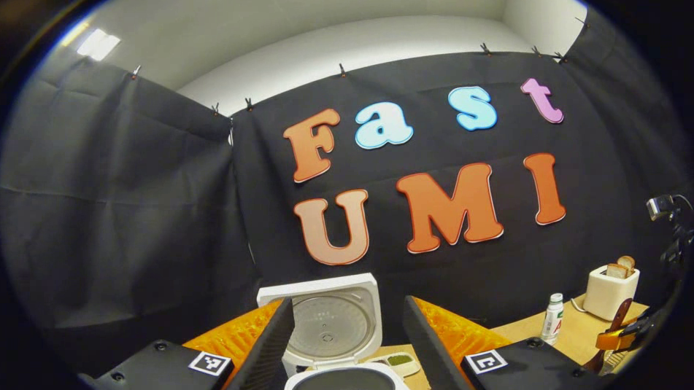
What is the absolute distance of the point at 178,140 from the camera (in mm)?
779

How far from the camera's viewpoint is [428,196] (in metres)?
0.786

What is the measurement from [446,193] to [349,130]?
49.8 centimetres

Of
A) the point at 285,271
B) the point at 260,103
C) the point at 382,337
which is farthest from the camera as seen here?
the point at 260,103

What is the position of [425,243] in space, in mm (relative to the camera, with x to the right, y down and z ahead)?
(273, 188, 764)

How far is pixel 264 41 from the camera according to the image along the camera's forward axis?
1.568 m

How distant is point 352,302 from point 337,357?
0.183 meters

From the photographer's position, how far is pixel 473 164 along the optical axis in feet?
2.425

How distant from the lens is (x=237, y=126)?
1161 mm

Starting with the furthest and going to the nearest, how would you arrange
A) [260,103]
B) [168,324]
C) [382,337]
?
[260,103], [382,337], [168,324]

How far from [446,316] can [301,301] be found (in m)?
0.362

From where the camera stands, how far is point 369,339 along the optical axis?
16.24 inches

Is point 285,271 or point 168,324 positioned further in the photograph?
point 285,271

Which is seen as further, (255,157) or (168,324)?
(255,157)

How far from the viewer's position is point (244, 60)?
4.822ft

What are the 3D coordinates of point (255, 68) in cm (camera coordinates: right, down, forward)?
(-67.1, -108.4, 140.4)

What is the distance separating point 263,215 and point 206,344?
1011 mm

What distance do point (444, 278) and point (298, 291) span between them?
55.6cm

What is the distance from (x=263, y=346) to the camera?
0.268ft

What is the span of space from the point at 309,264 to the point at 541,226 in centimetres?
93.4

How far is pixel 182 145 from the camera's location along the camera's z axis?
2.621 feet

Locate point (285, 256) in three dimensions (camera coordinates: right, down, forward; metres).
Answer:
(-0.276, 0.315, 0.989)

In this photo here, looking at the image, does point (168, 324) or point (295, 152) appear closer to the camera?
point (168, 324)
